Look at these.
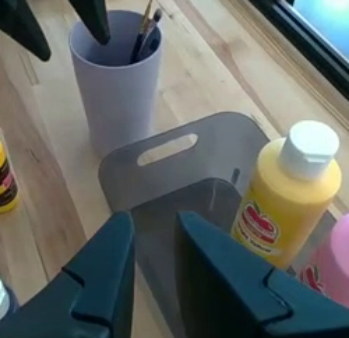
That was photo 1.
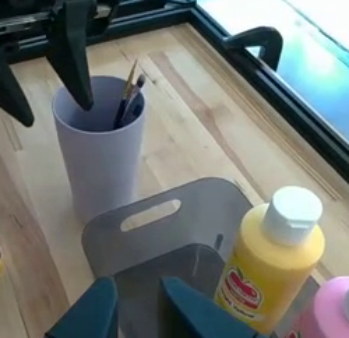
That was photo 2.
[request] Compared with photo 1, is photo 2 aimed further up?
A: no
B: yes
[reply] B
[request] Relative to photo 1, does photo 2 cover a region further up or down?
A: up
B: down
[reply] A
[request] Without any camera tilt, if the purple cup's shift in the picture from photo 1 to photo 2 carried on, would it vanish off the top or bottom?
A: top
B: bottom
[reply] B
